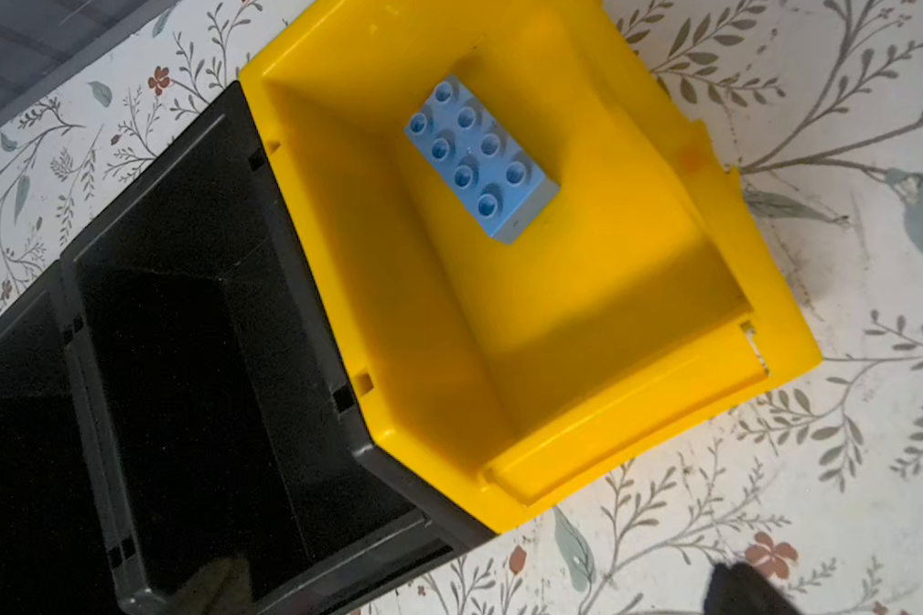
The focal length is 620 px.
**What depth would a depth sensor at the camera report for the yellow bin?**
9.7 in.

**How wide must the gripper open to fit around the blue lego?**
1.2 in.

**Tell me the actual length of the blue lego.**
2.6 in.

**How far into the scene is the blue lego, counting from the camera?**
9.6 in.

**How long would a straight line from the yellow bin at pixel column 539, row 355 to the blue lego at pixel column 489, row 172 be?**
2.8 in.

